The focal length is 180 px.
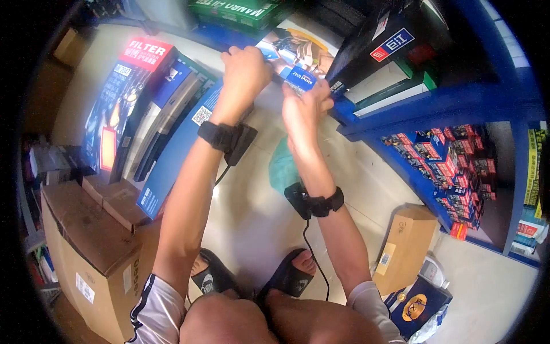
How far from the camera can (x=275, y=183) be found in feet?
1.611

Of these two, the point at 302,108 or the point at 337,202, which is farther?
the point at 337,202

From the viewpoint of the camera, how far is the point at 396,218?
554 millimetres

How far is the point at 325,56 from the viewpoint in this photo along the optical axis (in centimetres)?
34.7

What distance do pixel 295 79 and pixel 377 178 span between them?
0.453 meters

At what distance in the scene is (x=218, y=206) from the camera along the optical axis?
50.1 cm

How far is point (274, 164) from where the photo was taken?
1.547 ft

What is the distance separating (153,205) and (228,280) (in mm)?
336

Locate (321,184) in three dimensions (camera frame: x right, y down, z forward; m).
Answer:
(0.054, 0.009, 0.257)

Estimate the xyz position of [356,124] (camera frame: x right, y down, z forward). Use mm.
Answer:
(200, -151, 444)

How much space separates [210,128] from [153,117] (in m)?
0.126

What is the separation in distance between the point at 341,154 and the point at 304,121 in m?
0.346

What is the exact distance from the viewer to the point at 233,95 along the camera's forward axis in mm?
210

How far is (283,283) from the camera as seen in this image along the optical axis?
490mm

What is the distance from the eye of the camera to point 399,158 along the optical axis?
1.611ft

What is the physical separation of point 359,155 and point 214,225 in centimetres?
52.5

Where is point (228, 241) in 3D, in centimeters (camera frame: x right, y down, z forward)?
(-17.7, 19.6, 50.7)

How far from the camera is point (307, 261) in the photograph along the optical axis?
1.716 feet

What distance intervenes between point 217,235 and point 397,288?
784mm
